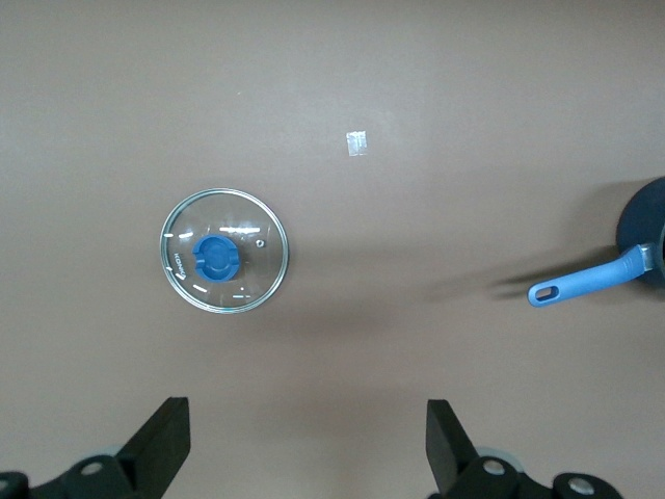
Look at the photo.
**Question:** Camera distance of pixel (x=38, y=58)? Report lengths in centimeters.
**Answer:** About 49.3 centimeters.

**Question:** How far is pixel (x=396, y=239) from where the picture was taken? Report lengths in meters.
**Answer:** Pixel (x=396, y=239) sits about 0.548 meters away.

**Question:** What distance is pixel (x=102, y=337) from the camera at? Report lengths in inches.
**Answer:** It's roughly 22.2 inches from the lens.

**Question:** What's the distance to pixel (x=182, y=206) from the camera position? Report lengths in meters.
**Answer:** That's 0.529 meters.

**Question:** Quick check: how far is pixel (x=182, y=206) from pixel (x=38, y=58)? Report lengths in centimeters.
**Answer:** About 24.4 centimeters, straight-line.

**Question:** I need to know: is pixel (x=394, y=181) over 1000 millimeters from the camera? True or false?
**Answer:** False.

